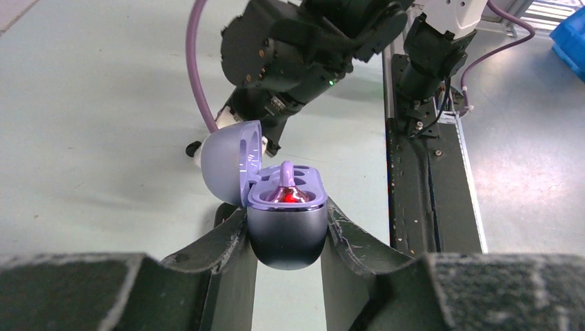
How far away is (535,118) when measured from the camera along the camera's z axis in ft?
1.776

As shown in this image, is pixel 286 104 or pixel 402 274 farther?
pixel 286 104

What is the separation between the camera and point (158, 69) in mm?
524

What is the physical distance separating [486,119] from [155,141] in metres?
0.561

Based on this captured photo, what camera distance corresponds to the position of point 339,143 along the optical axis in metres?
0.474

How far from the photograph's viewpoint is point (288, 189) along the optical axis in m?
0.095

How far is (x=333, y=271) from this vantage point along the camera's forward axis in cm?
4.1

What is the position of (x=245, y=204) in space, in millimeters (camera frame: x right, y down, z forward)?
(-16, 13, 98)

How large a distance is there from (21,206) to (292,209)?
0.454 m

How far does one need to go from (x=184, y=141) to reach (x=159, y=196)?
93 mm

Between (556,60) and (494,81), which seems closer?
(494,81)

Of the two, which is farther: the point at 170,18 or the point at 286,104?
the point at 170,18

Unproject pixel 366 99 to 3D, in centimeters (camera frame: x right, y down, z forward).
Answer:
(12.9, -11.9, 53.3)

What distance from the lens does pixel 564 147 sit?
0.509 metres

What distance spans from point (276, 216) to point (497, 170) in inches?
19.83

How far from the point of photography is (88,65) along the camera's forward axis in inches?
20.27

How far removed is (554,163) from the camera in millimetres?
487
